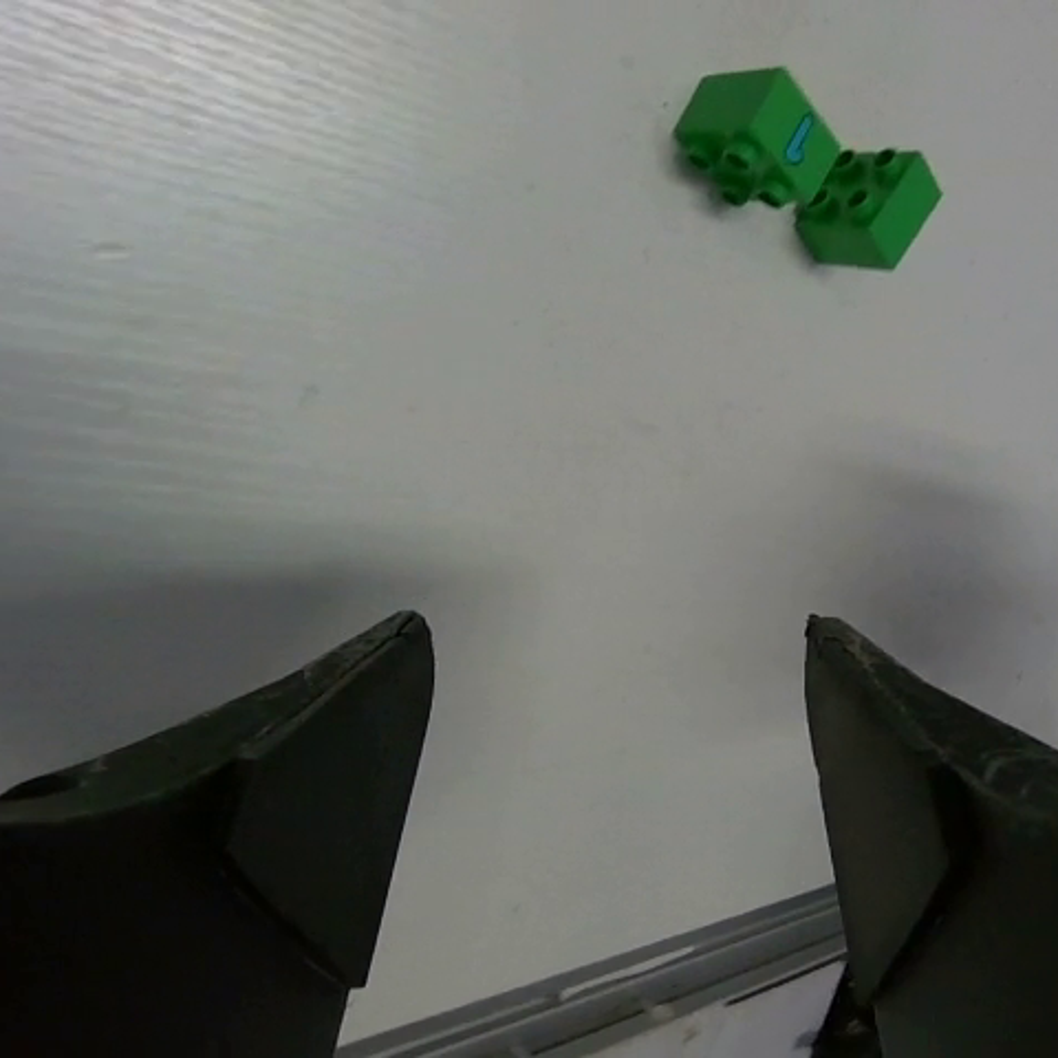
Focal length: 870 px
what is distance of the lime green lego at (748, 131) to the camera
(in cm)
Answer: 22.5
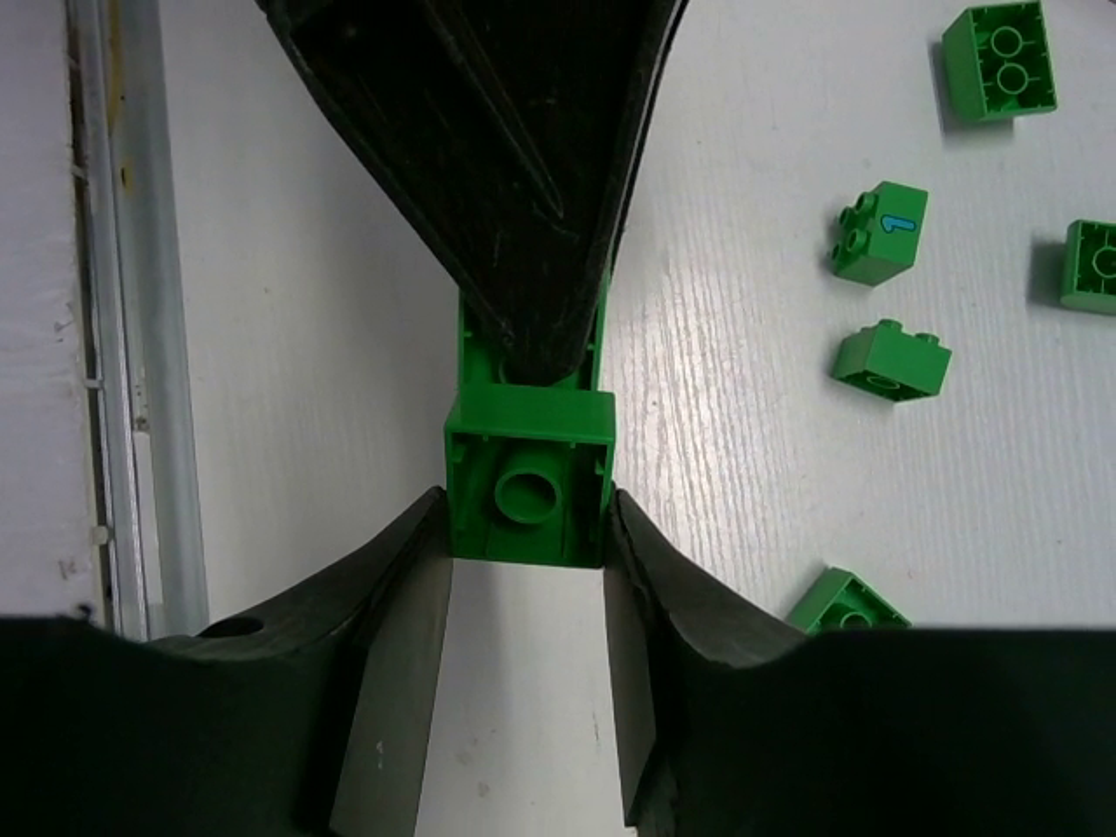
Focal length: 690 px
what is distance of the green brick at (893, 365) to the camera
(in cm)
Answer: 26.6
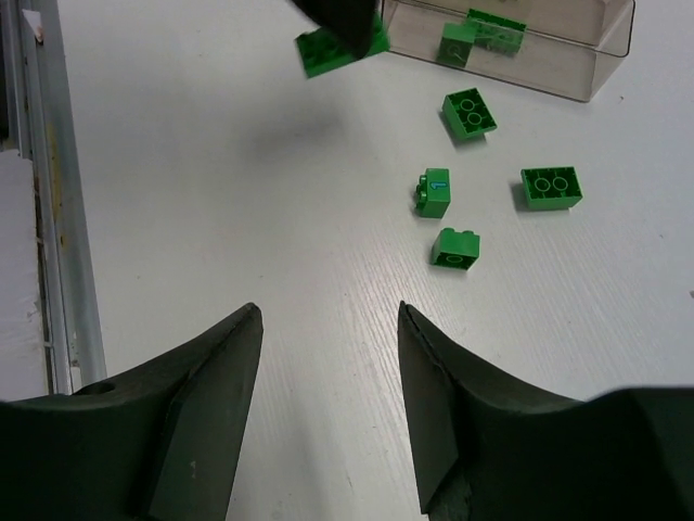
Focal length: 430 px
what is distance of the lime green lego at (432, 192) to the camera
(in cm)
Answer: 35.2
